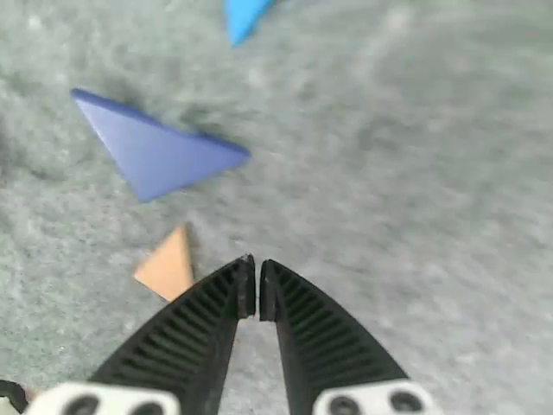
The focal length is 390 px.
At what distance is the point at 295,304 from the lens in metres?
0.109

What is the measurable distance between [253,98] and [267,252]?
0.067 meters

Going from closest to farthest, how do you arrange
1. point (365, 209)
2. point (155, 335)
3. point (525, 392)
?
point (155, 335)
point (365, 209)
point (525, 392)

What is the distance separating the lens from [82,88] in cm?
14.4

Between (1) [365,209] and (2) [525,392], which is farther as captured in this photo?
(2) [525,392]

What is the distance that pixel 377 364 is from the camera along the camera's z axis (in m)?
0.086

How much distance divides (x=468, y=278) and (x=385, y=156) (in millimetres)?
70

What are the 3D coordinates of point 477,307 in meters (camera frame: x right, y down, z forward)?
(0.088, 0.046, 0.179)

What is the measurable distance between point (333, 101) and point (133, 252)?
4.25 inches

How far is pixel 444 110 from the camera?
142mm

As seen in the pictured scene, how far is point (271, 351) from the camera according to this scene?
195 mm

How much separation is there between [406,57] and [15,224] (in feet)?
0.571

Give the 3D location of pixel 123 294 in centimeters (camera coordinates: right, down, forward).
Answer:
(-7.5, 4.1, 18.4)

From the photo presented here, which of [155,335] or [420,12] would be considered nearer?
[155,335]

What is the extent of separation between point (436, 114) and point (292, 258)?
0.270ft

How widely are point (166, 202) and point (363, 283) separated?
0.306 feet

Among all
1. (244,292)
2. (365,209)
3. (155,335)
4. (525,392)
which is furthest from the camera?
(525,392)

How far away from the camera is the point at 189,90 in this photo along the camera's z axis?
0.469 feet

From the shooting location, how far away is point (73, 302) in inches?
7.38

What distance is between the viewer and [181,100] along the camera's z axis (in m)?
0.145

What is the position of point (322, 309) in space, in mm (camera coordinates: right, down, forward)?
(10, 27, 106)

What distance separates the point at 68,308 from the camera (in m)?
0.189
